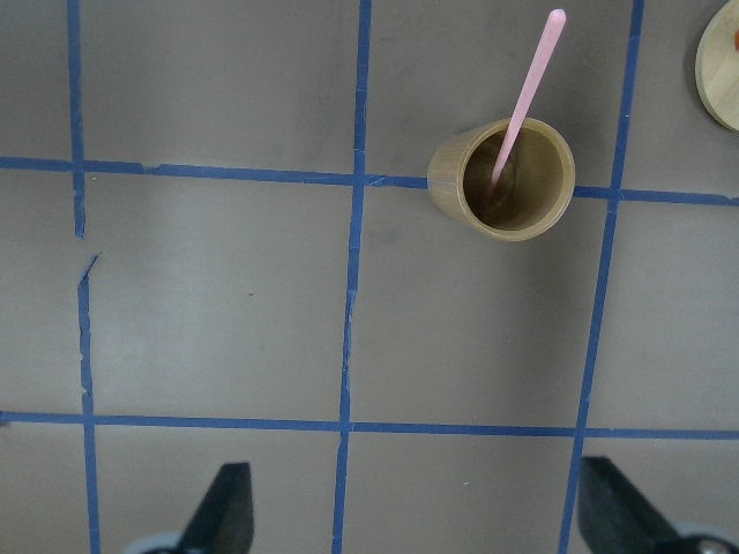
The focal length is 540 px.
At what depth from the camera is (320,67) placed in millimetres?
462

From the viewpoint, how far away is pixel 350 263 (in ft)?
1.629

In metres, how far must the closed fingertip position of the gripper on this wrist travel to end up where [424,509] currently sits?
0.432

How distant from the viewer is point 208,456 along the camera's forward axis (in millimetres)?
527

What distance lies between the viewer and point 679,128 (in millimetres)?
488

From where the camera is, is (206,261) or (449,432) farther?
(449,432)

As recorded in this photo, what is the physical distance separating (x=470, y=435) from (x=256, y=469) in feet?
0.705

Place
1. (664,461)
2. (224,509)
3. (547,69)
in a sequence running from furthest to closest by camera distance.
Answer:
(664,461), (547,69), (224,509)

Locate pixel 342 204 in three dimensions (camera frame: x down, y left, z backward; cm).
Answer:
(-6.5, 2.7, -48.6)

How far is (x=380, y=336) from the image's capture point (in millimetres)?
512

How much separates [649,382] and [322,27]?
1.499 feet

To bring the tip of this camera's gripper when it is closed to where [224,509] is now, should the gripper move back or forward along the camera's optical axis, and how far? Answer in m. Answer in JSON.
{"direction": "back", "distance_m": 0.040}

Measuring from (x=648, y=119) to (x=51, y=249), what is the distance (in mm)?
550

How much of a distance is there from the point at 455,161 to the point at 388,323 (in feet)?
0.605

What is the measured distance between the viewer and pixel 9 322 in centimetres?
49.2

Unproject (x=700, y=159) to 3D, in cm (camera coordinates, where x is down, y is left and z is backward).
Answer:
(-10.8, -30.3, -49.4)

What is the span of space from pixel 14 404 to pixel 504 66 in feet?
1.803

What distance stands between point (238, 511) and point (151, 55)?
43.3cm

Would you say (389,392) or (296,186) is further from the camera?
(389,392)

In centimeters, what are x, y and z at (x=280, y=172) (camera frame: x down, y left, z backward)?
(-9.3, 8.2, -47.7)

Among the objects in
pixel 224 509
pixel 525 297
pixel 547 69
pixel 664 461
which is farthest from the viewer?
pixel 664 461

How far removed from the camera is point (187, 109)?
463mm

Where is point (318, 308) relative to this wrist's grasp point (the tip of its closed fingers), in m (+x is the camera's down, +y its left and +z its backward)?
(-0.028, 0.062, -0.343)

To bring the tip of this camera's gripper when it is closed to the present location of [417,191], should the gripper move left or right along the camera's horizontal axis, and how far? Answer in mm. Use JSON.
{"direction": "right", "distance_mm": 29}

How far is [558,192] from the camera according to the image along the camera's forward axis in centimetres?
37.5

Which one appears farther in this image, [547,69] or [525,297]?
[525,297]

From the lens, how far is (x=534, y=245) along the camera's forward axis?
0.502 m
